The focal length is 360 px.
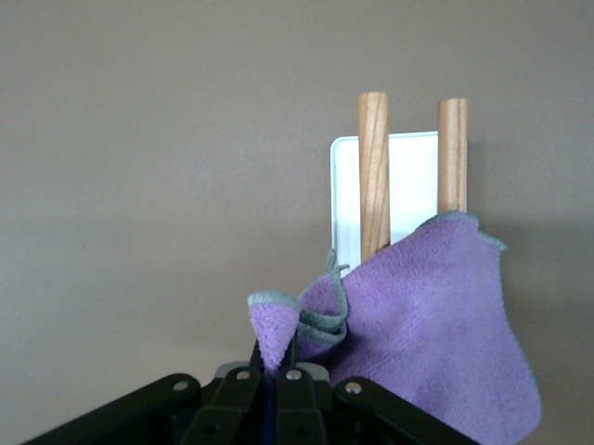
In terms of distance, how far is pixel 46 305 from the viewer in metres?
0.384

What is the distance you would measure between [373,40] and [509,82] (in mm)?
110

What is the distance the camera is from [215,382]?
0.121m

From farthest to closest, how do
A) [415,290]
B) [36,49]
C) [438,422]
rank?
[36,49], [415,290], [438,422]

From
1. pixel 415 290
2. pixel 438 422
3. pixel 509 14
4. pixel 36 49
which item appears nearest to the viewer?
pixel 438 422

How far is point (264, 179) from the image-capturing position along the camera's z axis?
0.322 metres

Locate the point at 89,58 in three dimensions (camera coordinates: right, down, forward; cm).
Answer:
(-20.8, -16.6, 35.2)

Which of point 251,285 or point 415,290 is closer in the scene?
point 415,290

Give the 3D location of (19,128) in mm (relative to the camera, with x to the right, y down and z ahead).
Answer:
(-296, -103, 376)

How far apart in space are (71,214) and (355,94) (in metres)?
0.306

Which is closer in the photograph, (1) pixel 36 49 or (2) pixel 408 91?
(2) pixel 408 91

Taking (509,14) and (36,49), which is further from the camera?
(36,49)

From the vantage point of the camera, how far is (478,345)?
0.180 metres

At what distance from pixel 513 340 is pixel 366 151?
0.437ft

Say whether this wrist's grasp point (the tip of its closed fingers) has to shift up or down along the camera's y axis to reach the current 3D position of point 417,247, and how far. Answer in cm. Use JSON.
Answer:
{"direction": "up", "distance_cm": 5.3}

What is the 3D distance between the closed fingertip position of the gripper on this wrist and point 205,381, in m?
0.220

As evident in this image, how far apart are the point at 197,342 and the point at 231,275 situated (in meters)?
0.077

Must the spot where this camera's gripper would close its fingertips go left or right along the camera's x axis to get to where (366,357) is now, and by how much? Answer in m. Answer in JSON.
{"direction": "right", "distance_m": 0.040}

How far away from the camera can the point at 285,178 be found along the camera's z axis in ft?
1.042

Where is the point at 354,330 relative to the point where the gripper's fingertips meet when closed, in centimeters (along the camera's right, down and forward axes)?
(3.6, -1.3, 0.4)

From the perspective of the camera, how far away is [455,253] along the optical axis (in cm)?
17.0

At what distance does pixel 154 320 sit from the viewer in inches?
14.02

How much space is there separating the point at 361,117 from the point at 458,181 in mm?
63

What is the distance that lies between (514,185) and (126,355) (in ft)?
1.285

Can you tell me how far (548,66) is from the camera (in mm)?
268

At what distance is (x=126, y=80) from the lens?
1.130 feet

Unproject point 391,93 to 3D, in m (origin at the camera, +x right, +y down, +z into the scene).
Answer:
(0.075, -0.109, 0.294)
